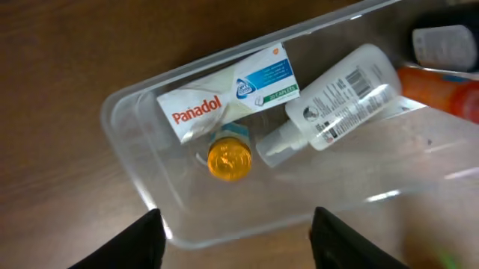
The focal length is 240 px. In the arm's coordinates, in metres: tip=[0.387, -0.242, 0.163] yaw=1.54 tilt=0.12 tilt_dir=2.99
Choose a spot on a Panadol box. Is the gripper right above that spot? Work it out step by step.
Panadol box: pixel (224, 93)
Going straight down, the gripper lands at: (236, 114)
Error right in the picture ≈ -0.010 m
Error up in the picture ≈ 0.029 m
Picture right, in the arm's axes = (cos(yaw), sin(yaw)) = (cos(1.54), sin(1.54)) = (0.031, 1.000)
Picture up, in the arm's axes = (-sin(yaw), cos(yaw)) = (-1.000, 0.031)
Move = error right * picture right + error up * picture up = -0.010 * (0.031, 1.000) + 0.029 * (-1.000, 0.031) = (-0.029, -0.009) m
Goal = tip + move = (0.387, -0.242) + (-0.029, -0.009) = (0.358, -0.251) m
Distance to move = sqrt((-0.029)^2 + (-0.009)^2) = 0.030 m
Lined up (within 0.02 m)? 0.030 >= 0.02, so no
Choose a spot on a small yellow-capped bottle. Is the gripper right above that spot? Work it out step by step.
Small yellow-capped bottle: pixel (228, 158)
Going straight down, the gripper lands at: (236, 114)
Error right in the picture ≈ -0.007 m
Error up in the picture ≈ -0.025 m
Picture right, in the arm's axes = (cos(yaw), sin(yaw)) = (cos(1.54), sin(1.54)) = (0.031, 1.000)
Picture up, in the arm's axes = (-sin(yaw), cos(yaw)) = (-1.000, 0.031)
Move = error right * picture right + error up * picture up = -0.007 * (0.031, 1.000) + (-0.025) * (-1.000, 0.031) = (0.025, -0.008) m
Goal = tip + move = (0.387, -0.242) + (0.025, -0.008) = (0.412, -0.250) m
Distance to move = sqrt(0.025^2 + (-0.008)^2) = 0.026 m
Lined up (within 0.02 m)? 0.026 >= 0.02, so no
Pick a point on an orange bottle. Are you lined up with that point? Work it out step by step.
Orange bottle: pixel (441, 82)
Going straight down, the gripper lands at: (236, 114)
Error right in the picture ≈ 0.159 m
Error up in the picture ≈ 0.043 m
Picture right, in the arm's axes = (cos(yaw), sin(yaw)) = (cos(1.54), sin(1.54)) = (0.031, 1.000)
Picture up, in the arm's axes = (-sin(yaw), cos(yaw)) = (-1.000, 0.031)
Move = error right * picture right + error up * picture up = 0.159 * (0.031, 1.000) + 0.043 * (-1.000, 0.031) = (-0.038, 0.160) m
Goal = tip + move = (0.387, -0.242) + (-0.038, 0.160) = (0.349, -0.082) m
Distance to move = sqrt((-0.038)^2 + 0.160^2) = 0.164 m
Lined up (within 0.02 m)? 0.164 >= 0.02, so no
